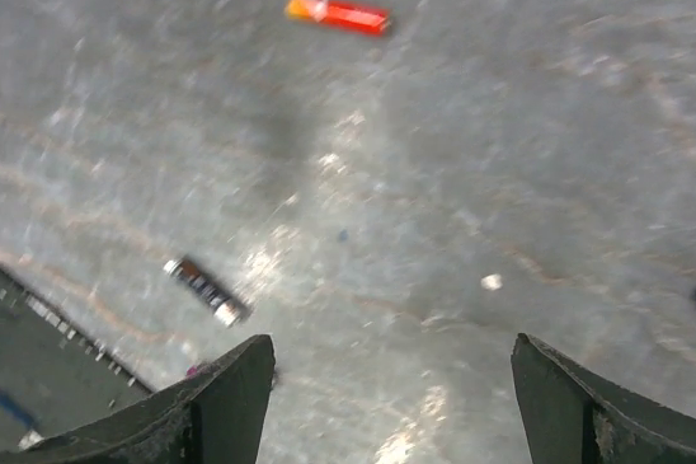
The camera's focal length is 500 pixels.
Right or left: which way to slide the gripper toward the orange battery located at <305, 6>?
Hmm, left.
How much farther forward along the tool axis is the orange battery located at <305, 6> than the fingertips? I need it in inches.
The orange battery located at <305, 6> is 5.6 inches ahead.
